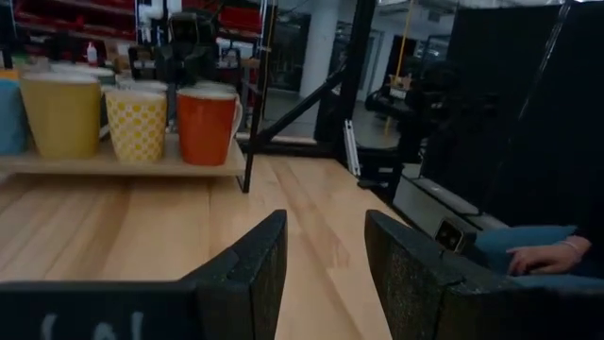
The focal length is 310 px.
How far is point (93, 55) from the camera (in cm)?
283.0
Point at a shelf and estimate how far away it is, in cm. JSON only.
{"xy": [123, 169], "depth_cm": 47.5}
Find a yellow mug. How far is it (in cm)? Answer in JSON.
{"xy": [64, 115], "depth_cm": 43.7}
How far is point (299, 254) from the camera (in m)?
0.406
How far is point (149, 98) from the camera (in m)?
0.453
